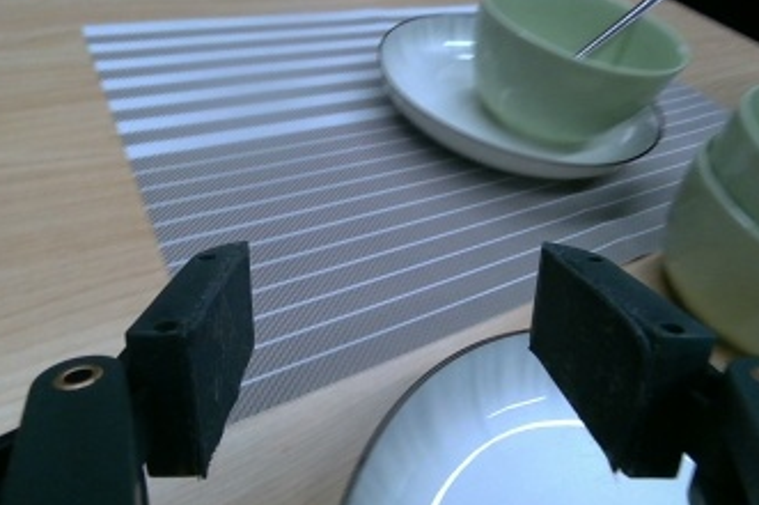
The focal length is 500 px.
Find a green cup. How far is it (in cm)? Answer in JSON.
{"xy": [558, 95], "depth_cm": 26.5}
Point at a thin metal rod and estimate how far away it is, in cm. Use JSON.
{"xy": [631, 17], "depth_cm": 31.2}
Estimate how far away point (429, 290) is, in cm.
22.7
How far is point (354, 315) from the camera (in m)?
0.212
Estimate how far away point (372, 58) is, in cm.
37.1
